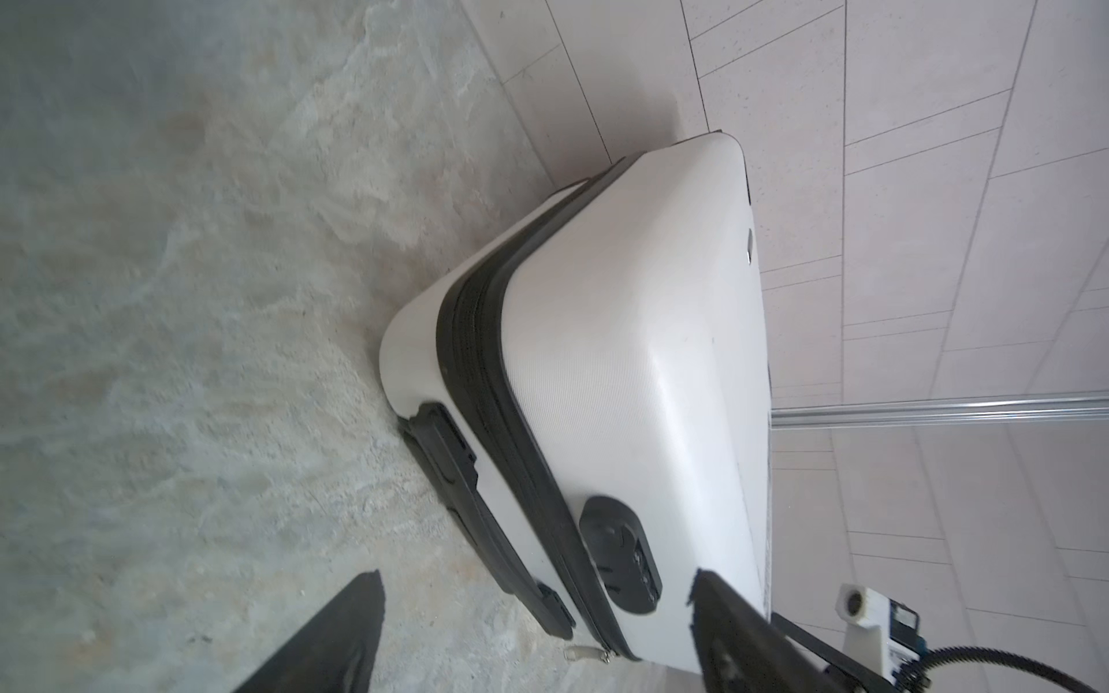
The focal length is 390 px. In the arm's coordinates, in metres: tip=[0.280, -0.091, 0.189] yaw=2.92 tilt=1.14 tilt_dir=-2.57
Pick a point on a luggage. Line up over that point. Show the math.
Luggage: pixel (630, 360)
Where the gripper would land: (219, 533)
Offset right in the picture ≈ 0.065 m
Offset up in the picture ≈ 0.068 m
Picture right, in the arm's axes = (cos(yaw), sin(yaw)) = (cos(2.92), sin(2.92)) = (-0.976, 0.220)
Picture up, in the arm's axes = (-sin(yaw), cos(yaw)) = (-0.220, -0.976)
Move = offset right × picture right + offset up × picture up = 0.065 × (-0.976, 0.220) + 0.068 × (-0.220, -0.976) = (-0.078, -0.052) m
New position = tip + move = (0.280, -0.091) + (-0.078, -0.052) = (0.202, -0.143) m
Length of the move = √((-0.078)² + (-0.052)²) = 0.094 m
Lined up already (within 0.02 m)? 0.094 ≥ 0.02, so no
